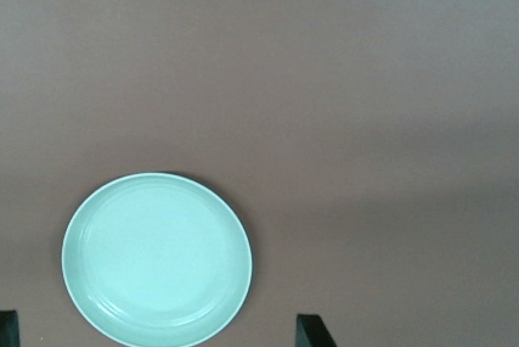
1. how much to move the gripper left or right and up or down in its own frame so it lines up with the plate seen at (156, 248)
left: 2.5 cm, then down: 8.2 cm
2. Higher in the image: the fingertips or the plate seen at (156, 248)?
the plate seen at (156, 248)
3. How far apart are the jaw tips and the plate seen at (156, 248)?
34.6 cm
